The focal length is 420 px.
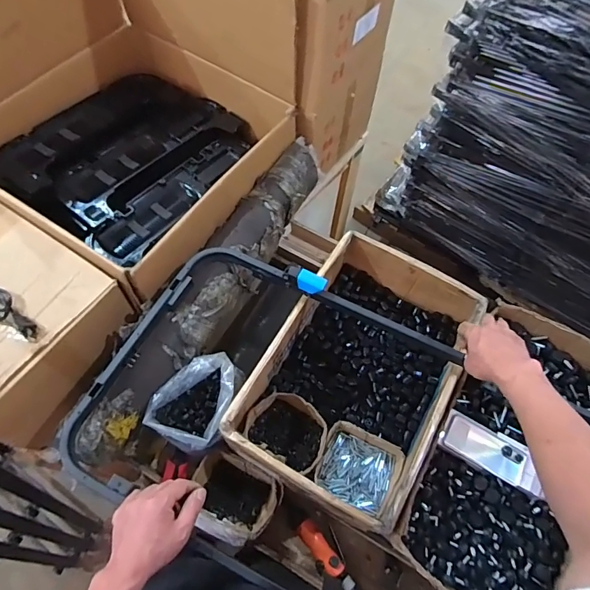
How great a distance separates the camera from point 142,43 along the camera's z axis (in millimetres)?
1171

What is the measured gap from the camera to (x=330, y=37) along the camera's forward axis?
2.890ft

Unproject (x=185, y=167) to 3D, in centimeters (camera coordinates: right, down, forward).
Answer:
(-26.8, -31.1, 106.5)

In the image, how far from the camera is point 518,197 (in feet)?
4.843

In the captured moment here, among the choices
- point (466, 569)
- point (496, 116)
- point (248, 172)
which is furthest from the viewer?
point (496, 116)

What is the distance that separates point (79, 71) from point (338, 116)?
64.2cm

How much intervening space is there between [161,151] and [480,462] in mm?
1024

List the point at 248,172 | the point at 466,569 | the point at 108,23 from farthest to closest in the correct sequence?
the point at 108,23 > the point at 248,172 > the point at 466,569

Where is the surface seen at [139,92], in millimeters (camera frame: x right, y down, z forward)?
(-404, -525, 1141)

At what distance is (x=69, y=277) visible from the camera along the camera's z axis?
808mm

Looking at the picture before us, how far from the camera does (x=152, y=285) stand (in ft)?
2.752

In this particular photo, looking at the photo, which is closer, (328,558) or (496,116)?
(328,558)

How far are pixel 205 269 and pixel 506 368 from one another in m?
0.572

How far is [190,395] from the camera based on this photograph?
0.850m

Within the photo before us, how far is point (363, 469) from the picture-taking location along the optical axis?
0.837 meters

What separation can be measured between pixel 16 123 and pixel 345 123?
0.803m

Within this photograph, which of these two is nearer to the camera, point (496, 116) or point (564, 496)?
point (564, 496)

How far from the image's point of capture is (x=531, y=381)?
21.42 inches

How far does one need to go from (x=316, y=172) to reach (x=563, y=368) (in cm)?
74.0

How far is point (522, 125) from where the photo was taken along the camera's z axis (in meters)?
1.269

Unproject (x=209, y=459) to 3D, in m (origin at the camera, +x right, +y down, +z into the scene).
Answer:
(-0.178, 0.345, 0.869)

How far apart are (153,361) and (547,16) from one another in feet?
4.071

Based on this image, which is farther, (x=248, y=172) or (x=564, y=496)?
(x=248, y=172)
